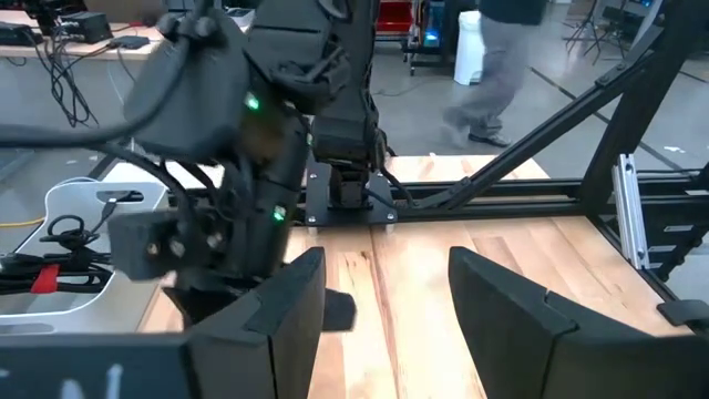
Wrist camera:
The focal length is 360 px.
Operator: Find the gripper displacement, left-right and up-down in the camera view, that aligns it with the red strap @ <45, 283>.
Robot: Left 32 cm, down 14 cm
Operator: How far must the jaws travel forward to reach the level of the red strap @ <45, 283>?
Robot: 21 cm
